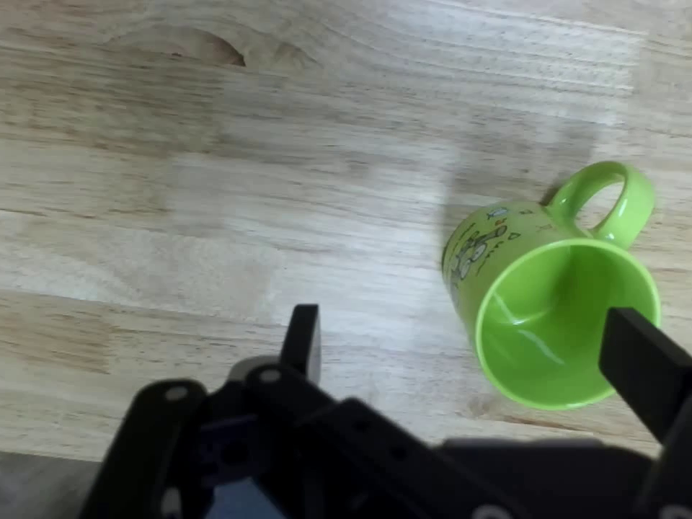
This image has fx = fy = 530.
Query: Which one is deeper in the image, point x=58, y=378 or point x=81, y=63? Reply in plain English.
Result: Comparing point x=58, y=378 and point x=81, y=63, the more distant object is point x=58, y=378.
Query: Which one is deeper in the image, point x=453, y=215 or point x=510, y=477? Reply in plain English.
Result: Comparing point x=453, y=215 and point x=510, y=477, the more distant object is point x=453, y=215.
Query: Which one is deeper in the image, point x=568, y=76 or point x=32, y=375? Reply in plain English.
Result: Comparing point x=568, y=76 and point x=32, y=375, the more distant object is point x=32, y=375.
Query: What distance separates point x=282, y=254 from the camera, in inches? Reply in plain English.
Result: The depth of point x=282, y=254 is 13.0 inches.
